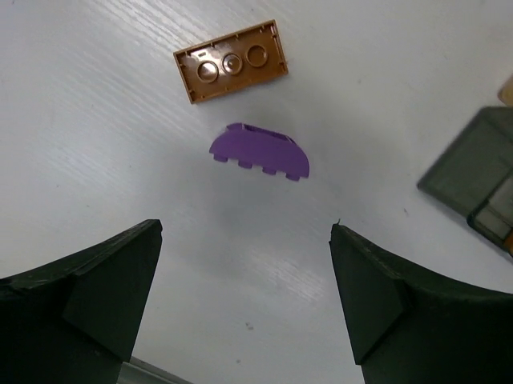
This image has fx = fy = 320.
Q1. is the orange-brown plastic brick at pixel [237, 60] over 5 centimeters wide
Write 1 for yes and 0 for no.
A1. 0

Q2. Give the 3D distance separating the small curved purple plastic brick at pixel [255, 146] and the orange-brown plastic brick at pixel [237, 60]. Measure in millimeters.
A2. approx. 55 millimeters

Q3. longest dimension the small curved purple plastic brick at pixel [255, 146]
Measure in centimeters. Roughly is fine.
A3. approx. 6 centimeters

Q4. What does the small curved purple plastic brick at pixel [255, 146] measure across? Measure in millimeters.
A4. approx. 21 millimeters

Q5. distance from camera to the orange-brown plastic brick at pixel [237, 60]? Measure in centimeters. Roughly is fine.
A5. approx. 19 centimeters

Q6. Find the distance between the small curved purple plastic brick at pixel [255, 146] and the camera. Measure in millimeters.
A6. approx. 189 millimeters

